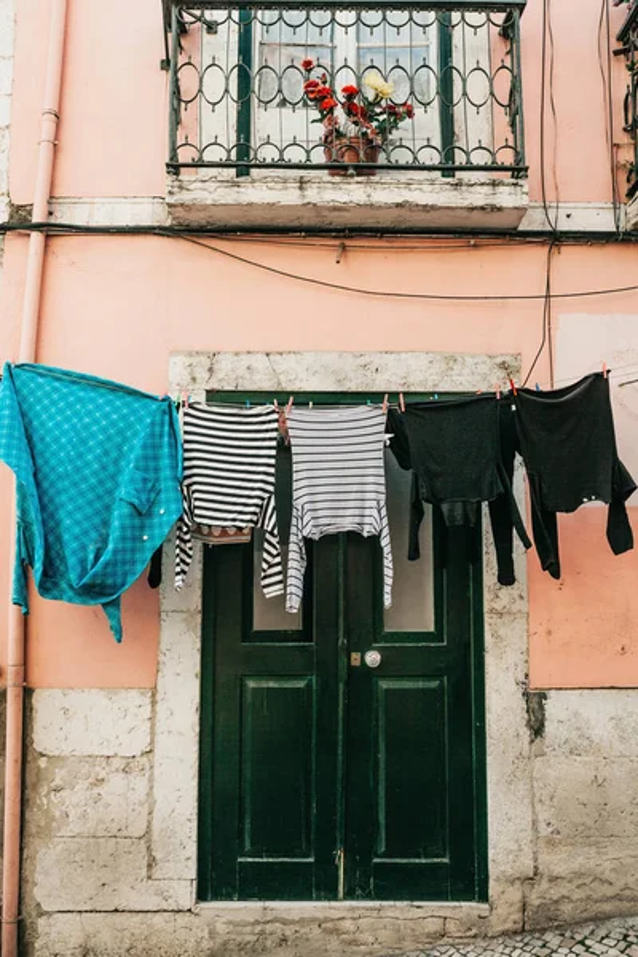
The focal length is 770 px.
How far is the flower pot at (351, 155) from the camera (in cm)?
427.7
